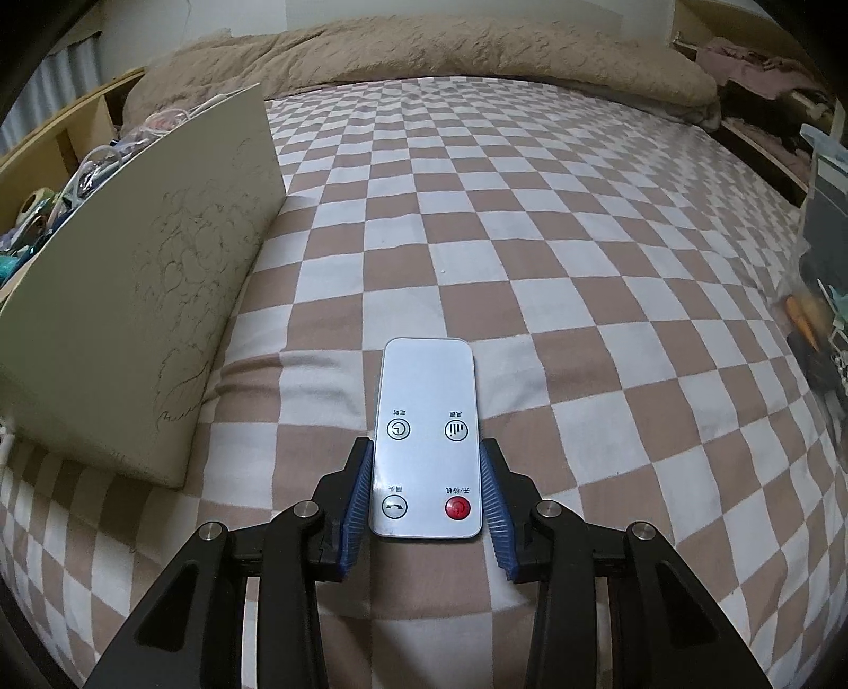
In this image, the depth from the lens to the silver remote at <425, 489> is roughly 11 centimeters.
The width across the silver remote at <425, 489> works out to 4 centimeters.
